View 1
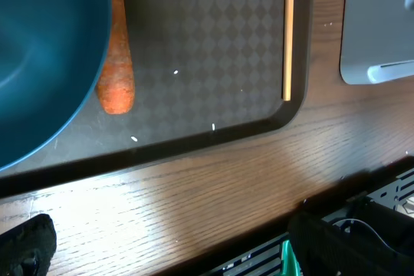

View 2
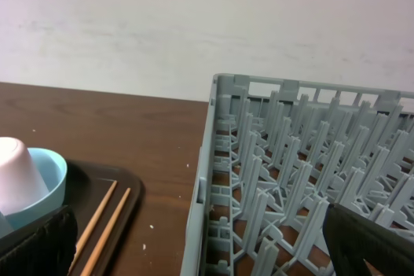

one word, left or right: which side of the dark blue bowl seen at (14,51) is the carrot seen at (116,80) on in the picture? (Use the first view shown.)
Right.
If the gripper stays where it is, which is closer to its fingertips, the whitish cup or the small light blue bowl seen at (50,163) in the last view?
The whitish cup.
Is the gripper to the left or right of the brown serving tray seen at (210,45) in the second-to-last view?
Left.
